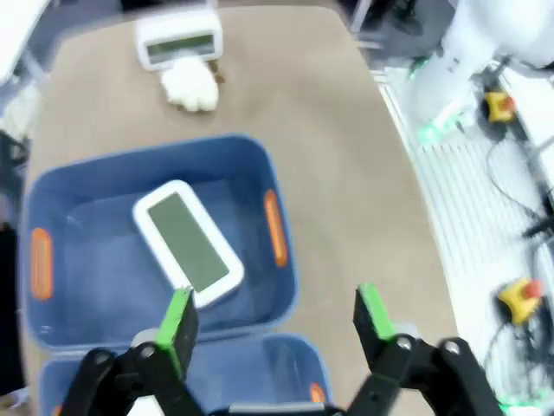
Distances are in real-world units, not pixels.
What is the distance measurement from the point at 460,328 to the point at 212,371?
0.498 meters

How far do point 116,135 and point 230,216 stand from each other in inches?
8.56

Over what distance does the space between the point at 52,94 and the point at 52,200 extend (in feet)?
0.877

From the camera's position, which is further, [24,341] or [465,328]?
[465,328]

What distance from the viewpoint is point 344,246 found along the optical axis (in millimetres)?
401

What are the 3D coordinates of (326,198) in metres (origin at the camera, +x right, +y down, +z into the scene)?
(0.068, -0.020, 0.423)

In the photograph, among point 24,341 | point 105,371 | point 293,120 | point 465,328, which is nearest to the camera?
point 105,371

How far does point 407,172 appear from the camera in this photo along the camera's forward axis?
0.457 metres

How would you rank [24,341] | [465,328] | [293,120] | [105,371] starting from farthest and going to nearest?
[465,328], [293,120], [24,341], [105,371]

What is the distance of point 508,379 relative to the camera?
48.8cm

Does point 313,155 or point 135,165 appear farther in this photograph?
point 313,155

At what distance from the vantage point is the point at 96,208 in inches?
14.45

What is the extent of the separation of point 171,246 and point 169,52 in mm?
325

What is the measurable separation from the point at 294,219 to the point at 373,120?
0.735ft

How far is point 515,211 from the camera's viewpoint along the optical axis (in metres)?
0.649

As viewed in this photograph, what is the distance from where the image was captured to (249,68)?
490mm

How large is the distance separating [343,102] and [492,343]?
0.586 m

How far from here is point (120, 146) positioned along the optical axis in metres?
0.409

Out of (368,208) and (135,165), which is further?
(368,208)

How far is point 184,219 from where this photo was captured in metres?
0.327

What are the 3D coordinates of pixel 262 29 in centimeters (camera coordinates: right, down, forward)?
(-2.7, -35.4, 53.5)

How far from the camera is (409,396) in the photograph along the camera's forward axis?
336 mm

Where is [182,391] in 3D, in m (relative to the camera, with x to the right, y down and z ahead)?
(-0.028, 0.053, 0.080)
